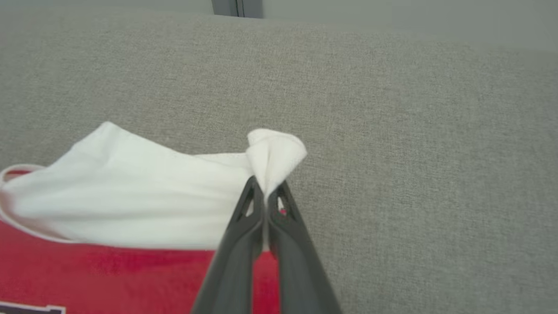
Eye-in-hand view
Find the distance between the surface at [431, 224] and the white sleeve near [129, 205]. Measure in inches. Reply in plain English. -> The direct distance between the surface at [431, 224] and the white sleeve near [129, 205] works out to 7.3 inches.
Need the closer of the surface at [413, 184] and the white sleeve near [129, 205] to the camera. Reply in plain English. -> When the surface at [413, 184] and the white sleeve near [129, 205] are compared by distance to the camera, the closer is the white sleeve near [129, 205].
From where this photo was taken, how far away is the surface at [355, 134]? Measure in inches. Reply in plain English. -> The surface at [355, 134] is at a depth of 8.3 inches.
